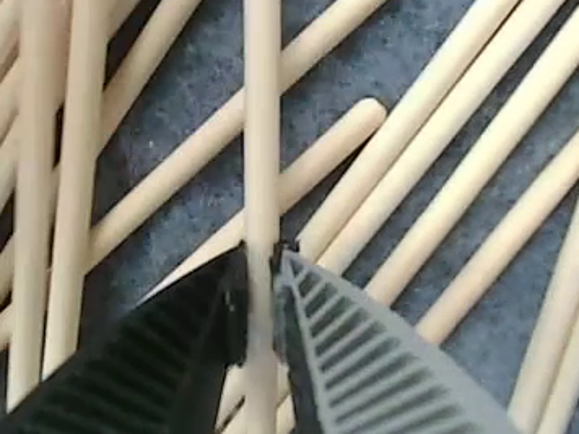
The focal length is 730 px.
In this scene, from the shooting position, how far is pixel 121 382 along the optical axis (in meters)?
0.099

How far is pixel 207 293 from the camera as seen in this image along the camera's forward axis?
0.391 ft

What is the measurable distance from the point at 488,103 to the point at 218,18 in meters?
0.050

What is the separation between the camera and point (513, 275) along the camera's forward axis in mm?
141

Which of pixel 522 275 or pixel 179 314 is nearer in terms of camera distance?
pixel 179 314

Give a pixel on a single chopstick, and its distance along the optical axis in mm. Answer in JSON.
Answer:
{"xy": [261, 15], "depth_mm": 121}

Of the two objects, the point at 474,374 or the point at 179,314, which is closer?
the point at 179,314

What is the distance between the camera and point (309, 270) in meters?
0.124

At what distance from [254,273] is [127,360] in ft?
0.120

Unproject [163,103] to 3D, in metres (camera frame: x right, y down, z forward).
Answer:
(-0.023, -0.021, 0.134)

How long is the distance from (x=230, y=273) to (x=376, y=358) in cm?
3.3

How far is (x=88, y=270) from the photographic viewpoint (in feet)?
0.469

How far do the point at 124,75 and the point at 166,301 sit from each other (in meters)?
0.041

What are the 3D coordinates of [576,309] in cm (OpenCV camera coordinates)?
(5.3, 1.7, 13.8)

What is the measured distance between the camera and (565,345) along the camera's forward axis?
0.462 feet

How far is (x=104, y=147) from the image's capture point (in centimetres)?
13.7

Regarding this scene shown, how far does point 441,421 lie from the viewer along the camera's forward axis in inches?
3.54

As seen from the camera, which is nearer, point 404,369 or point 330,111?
point 404,369
